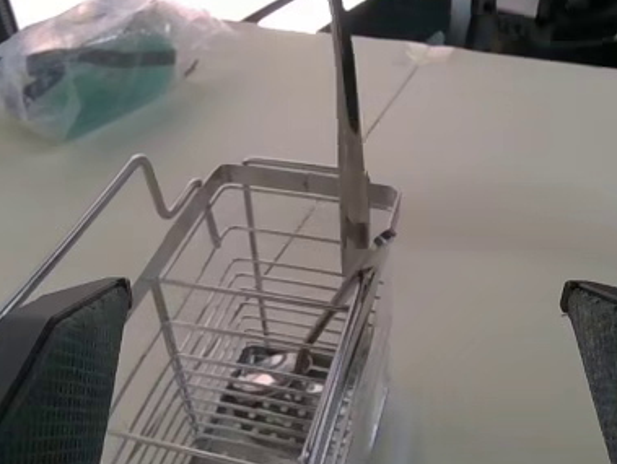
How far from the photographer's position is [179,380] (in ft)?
0.98

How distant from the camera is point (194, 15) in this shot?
0.64 meters

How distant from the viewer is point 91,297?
3.49 inches

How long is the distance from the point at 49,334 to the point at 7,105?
53.4cm

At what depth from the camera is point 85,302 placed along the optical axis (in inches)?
3.42

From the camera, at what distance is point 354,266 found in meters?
0.22

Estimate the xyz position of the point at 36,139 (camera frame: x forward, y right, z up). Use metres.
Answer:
(0.587, -0.250, 0.085)

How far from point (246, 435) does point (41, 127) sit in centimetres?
35.9

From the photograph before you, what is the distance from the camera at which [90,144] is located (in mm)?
576

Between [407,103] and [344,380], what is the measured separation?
462 mm

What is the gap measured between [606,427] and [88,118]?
0.55m

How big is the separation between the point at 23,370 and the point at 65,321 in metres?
0.01

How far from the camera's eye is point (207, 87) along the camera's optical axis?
0.65 m

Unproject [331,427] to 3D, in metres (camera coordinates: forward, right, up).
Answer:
(0.178, 0.006, -0.055)

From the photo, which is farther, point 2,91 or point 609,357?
point 2,91

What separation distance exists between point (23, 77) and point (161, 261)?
379 mm

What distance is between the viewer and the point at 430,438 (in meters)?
0.32

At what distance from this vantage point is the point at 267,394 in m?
0.33

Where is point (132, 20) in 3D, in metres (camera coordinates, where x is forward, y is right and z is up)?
(0.596, -0.163, 0.196)

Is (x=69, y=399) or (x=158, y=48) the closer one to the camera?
(x=69, y=399)
